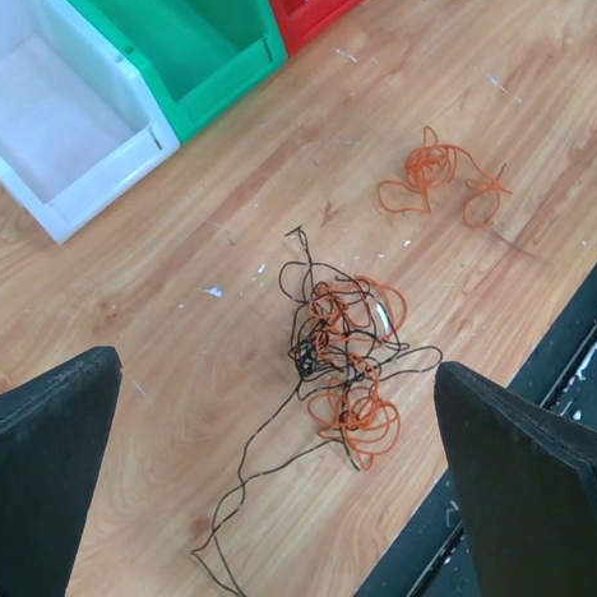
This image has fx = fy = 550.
Was the camera aimed too far left to have the green bin near x=194, y=32 centred?
No
Looking at this photo's reflection in a mirror, which side of the picture is the white bin near x=22, y=77 on, right or left?
Right
